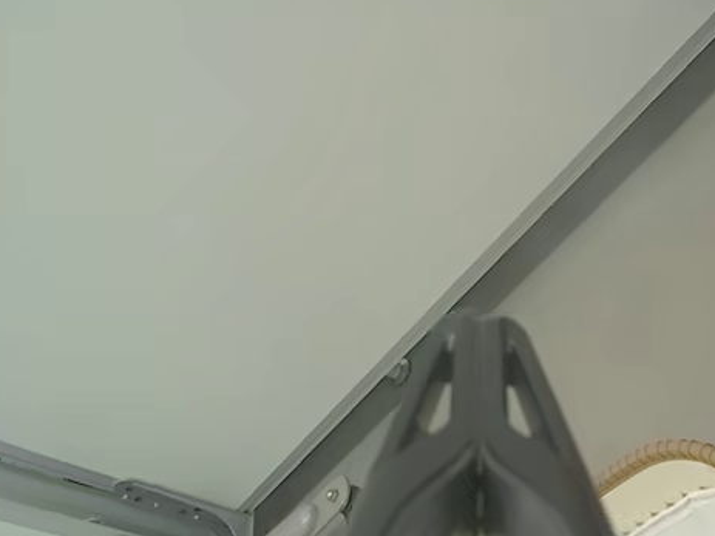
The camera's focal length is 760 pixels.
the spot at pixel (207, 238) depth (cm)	82.9
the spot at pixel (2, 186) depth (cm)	78.3
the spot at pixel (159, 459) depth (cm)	102.0
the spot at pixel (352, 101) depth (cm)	74.9
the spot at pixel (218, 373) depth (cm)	93.8
